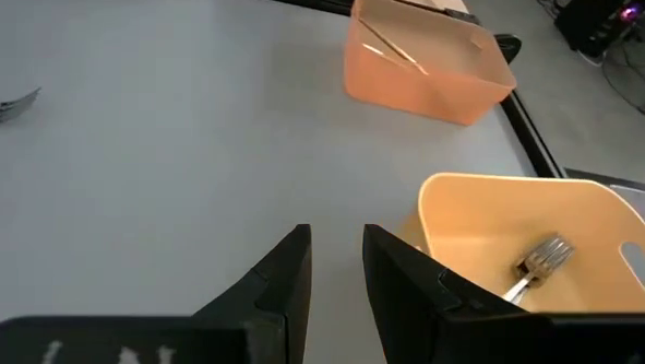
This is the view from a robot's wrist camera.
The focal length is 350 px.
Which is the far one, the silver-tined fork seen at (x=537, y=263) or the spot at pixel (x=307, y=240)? silver-tined fork seen at (x=537, y=263)
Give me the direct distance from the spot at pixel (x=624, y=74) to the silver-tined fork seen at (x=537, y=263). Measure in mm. 3426
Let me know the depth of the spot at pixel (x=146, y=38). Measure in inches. 15.0
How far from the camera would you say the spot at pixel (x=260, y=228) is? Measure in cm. 28.3
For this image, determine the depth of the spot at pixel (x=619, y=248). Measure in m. 0.294
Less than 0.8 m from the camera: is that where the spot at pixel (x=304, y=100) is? yep
